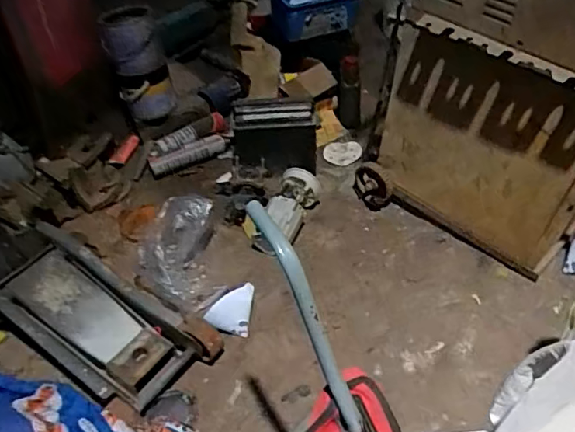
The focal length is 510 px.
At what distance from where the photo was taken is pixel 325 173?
1.512m

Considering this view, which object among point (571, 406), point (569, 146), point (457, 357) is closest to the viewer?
point (571, 406)

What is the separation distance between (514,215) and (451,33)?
43.1 centimetres

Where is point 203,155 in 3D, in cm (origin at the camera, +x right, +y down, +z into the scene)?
(-25.8, -18.5, 157.8)

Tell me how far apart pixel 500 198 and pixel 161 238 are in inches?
30.91

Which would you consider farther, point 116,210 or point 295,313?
point 116,210

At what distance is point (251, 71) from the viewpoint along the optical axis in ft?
5.690

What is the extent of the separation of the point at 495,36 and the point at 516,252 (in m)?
0.494

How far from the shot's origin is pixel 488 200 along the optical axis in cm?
117.9

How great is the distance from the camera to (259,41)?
64.09 inches

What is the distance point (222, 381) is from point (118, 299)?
294 millimetres

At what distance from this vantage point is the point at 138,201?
1.528 metres

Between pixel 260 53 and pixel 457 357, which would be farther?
pixel 260 53

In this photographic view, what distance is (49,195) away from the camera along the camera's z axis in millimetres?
1426

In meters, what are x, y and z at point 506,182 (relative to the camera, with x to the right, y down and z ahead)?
(0.481, -0.074, 1.126)

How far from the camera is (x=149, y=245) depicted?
1.202 meters

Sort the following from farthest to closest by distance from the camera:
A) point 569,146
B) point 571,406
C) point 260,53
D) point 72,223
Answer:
point 260,53 → point 72,223 → point 569,146 → point 571,406

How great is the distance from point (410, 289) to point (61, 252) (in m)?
0.809

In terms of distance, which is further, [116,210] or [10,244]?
[116,210]

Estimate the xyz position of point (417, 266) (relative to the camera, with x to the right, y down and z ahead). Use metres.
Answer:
(0.314, 0.121, 1.240)

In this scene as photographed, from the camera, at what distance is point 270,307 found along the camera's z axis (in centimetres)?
117.9

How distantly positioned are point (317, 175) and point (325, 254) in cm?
29.7

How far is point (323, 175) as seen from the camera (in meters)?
1.508
